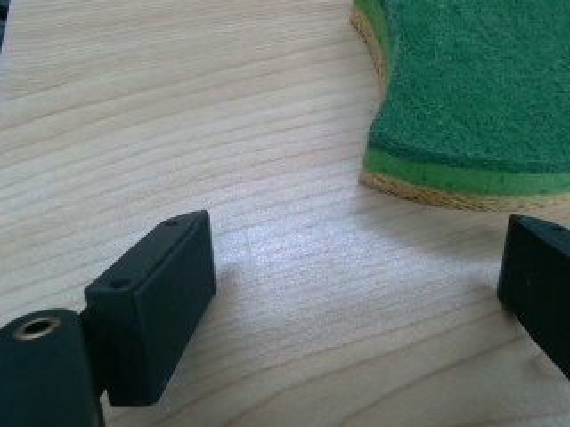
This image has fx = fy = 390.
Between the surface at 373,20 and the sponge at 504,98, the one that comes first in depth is the sponge at 504,98.
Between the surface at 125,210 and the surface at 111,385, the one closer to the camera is the surface at 111,385.
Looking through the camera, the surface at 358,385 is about 3.7 inches away.
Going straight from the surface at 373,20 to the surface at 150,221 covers 4.0 inches.
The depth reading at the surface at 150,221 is 4.7 inches.
